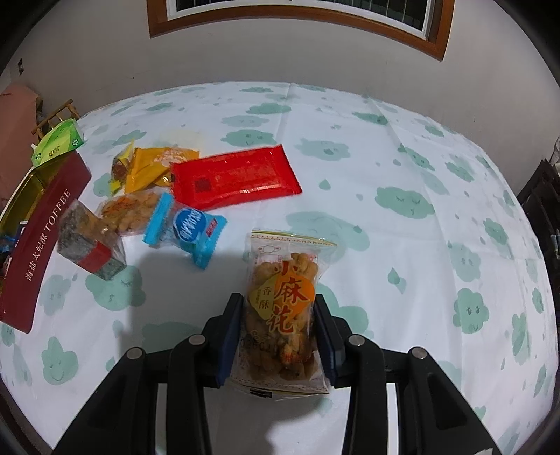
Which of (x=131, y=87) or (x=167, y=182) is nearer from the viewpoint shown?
(x=167, y=182)

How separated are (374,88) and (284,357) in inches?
41.94

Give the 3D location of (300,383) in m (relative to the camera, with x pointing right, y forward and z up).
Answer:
(0.012, 0.087, -0.068)

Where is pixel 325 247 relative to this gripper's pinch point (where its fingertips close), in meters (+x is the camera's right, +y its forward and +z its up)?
(0.030, 0.003, 0.033)

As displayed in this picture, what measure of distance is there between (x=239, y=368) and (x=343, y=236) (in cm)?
12.4

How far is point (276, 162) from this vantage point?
188 mm

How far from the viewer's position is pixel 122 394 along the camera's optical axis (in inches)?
1.71

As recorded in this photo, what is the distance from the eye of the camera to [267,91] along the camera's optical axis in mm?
350

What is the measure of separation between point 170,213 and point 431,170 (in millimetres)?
324

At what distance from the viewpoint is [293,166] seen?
0.212m

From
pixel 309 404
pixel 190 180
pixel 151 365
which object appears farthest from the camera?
pixel 190 180

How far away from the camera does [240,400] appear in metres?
0.101

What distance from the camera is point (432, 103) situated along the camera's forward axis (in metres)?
0.659

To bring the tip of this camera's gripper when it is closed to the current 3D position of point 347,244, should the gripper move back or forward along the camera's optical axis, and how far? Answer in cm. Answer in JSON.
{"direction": "forward", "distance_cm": 3.4}

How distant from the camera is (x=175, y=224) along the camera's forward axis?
138 millimetres

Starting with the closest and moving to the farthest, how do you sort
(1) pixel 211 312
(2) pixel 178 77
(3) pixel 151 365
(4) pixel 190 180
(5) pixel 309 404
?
(3) pixel 151 365, (5) pixel 309 404, (1) pixel 211 312, (4) pixel 190 180, (2) pixel 178 77

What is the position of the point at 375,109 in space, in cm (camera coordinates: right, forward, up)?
(19.8, 33.5, 26.4)

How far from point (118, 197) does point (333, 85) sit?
965 mm

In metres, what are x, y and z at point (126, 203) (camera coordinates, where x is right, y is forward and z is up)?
(-0.133, 0.156, 0.034)

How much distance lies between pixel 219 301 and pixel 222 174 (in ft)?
0.349

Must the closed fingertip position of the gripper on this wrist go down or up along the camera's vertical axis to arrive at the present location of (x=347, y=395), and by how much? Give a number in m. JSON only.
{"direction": "down", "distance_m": 0.059}

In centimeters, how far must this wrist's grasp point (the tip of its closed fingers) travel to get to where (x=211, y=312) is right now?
4.4

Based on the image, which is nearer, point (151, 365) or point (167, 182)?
point (151, 365)

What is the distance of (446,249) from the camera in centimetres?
16.3

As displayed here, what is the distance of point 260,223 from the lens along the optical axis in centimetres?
17.0

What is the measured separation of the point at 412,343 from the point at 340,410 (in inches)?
2.75

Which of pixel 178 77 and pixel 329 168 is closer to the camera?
pixel 329 168
